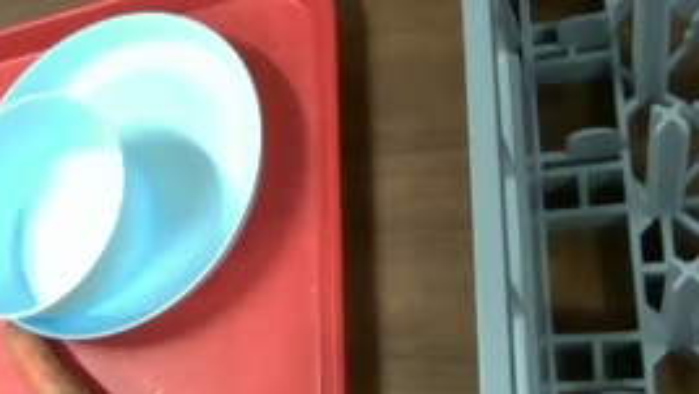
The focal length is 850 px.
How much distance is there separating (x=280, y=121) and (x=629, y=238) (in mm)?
178

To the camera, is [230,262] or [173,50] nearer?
[230,262]

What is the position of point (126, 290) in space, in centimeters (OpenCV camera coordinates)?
(-11.4, 4.8, 42.0)

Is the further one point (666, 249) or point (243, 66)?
point (243, 66)

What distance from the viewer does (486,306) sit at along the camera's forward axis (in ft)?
0.89

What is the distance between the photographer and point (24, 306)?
16.62 inches

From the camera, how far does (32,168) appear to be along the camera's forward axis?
0.46m

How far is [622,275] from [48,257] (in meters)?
0.29

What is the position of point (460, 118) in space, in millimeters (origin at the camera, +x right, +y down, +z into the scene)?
(50, -36, 408)

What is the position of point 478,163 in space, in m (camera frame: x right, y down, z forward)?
(0.041, -0.011, 0.288)

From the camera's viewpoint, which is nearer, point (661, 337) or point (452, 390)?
point (661, 337)

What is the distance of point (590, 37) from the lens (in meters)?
0.38

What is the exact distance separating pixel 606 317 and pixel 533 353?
64 mm

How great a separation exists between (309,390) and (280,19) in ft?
0.65

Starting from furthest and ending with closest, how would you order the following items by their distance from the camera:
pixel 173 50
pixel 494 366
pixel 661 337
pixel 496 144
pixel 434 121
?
pixel 173 50
pixel 434 121
pixel 661 337
pixel 496 144
pixel 494 366

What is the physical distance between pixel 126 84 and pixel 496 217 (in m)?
0.27

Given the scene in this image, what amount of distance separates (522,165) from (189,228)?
18.3 centimetres

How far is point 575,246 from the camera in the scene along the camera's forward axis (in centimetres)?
36.5

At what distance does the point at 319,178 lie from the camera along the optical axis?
0.41 m

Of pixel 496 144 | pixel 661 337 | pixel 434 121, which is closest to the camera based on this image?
pixel 496 144

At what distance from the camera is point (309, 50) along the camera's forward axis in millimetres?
445

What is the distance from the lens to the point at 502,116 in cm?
30.1

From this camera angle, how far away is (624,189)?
0.36 m
